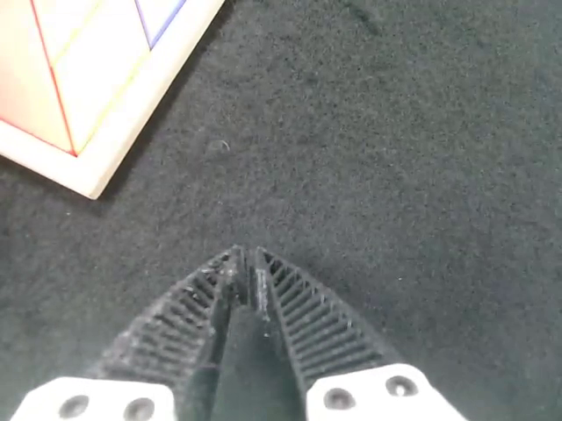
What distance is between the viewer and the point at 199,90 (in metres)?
0.164

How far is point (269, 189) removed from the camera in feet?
0.526

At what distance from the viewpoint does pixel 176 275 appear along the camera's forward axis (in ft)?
0.476

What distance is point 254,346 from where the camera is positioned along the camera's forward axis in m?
0.142

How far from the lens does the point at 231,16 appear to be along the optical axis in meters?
0.174

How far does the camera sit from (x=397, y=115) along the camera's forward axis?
18.0 centimetres

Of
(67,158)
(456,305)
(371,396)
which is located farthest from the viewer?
(456,305)

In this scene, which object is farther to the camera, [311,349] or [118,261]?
[118,261]

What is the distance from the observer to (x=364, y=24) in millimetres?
187

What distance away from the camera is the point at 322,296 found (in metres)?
0.104

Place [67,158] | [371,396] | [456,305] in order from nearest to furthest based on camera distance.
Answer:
[371,396] < [67,158] < [456,305]

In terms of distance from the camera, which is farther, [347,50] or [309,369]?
[347,50]

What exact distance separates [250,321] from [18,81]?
12.0cm

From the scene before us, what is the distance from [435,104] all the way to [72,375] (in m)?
0.181

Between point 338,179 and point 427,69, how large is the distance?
7.2 centimetres

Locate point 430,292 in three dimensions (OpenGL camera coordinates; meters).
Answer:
(0.064, -0.037, -0.165)

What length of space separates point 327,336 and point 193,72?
12.1cm

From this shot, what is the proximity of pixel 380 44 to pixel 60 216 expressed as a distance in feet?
0.506

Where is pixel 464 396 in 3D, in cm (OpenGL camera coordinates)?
(7.4, -7.6, -15.8)

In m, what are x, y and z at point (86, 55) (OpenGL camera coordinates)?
(-0.071, 0.056, -0.151)

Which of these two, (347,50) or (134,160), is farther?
(347,50)

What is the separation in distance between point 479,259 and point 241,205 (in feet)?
0.344

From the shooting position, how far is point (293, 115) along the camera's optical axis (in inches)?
6.69
